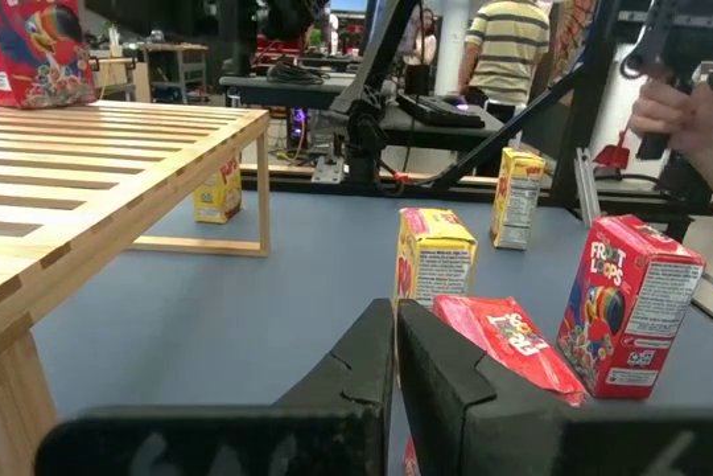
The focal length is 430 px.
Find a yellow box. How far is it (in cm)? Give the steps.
Position in the image: (520, 171)
Opposite edges: (508, 247), (525, 151)
Apparent size = sqrt((525 - 508)^2 + (247 - 151)^2) = 97 px
Real size ≈ 12.6 cm
Distance from the camera = focal length * real size / apparent size = 430 * 12.6 / 97 = 55.9 cm
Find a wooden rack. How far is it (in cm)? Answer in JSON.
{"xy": [57, 180], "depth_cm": 20.2}
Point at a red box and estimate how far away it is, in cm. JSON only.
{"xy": [641, 270], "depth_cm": 28.5}
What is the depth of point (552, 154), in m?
0.779
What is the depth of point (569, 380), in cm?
16.7
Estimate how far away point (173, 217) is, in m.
0.612
